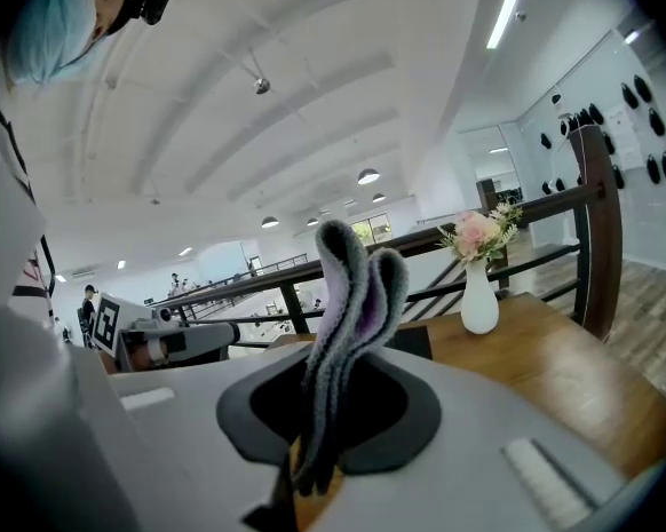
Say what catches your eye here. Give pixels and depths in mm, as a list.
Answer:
- telephone (415, 341): 389 mm
- cloth (354, 302): 74 mm

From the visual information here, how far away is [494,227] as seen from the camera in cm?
29.8

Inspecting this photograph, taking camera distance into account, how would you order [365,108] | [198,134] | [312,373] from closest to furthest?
1. [312,373]
2. [198,134]
3. [365,108]

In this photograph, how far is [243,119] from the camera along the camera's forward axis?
257.8 cm

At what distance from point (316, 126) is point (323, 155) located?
1.01 metres

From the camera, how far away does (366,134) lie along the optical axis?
12.097ft

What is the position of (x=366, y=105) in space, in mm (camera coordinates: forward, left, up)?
(2833, -709, 3389)

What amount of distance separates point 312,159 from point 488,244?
5062 mm

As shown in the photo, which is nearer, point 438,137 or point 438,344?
point 438,344

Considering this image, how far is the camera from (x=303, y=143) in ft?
12.22

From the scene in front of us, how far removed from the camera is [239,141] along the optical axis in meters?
3.13

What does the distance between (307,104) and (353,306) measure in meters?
4.10

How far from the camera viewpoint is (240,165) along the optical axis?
3.91 metres

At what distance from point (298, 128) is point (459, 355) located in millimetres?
4517

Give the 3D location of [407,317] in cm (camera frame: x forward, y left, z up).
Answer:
(180.7, -83.1, -57.7)

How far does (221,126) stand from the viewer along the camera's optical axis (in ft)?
8.29

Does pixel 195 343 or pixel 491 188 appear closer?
pixel 195 343

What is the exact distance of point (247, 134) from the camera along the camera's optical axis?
3.02m
